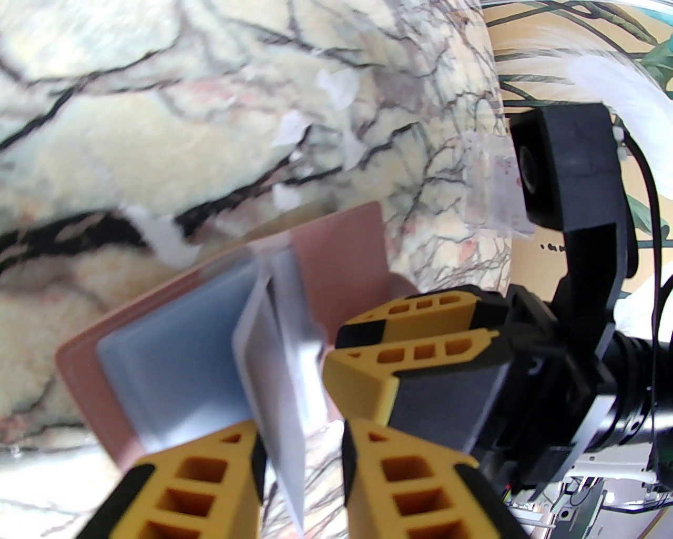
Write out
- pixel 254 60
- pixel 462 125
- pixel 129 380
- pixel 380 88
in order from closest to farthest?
pixel 129 380 < pixel 254 60 < pixel 380 88 < pixel 462 125

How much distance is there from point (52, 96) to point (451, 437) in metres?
0.16

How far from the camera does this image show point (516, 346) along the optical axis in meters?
0.09

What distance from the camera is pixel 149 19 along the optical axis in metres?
0.09

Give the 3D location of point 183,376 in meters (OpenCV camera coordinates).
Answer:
(-0.038, 0.036, 0.100)

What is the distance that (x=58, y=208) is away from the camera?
81mm

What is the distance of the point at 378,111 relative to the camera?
19.6 centimetres

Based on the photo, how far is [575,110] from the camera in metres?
0.07

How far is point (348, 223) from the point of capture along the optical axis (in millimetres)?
161

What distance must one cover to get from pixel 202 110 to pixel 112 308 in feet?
0.24

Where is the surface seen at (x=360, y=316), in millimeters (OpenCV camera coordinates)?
(24, 25, 155)

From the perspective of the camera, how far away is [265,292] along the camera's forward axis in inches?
4.71

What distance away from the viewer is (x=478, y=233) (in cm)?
36.8

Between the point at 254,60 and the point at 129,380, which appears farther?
the point at 254,60

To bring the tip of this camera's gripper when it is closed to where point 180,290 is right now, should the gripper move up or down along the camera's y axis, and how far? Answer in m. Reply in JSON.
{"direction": "up", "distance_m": 0.036}

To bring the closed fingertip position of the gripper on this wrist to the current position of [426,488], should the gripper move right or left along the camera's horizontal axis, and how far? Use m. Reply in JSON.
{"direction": "right", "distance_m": 0.029}

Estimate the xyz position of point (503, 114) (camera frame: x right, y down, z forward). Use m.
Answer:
(0.357, -0.261, 0.514)

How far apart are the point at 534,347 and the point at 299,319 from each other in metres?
0.09

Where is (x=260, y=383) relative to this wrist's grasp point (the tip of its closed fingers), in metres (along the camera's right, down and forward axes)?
(-0.007, -0.013, -0.004)

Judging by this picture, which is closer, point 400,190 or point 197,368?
point 197,368

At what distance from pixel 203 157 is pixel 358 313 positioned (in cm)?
10.1

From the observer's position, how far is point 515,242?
0.59 m

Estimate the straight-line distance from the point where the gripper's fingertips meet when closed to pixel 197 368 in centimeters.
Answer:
3.3

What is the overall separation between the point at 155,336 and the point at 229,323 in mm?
25

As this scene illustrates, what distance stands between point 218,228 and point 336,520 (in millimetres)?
226

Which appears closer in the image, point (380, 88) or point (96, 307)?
point (96, 307)

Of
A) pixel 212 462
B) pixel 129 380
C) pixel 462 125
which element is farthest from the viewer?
pixel 462 125
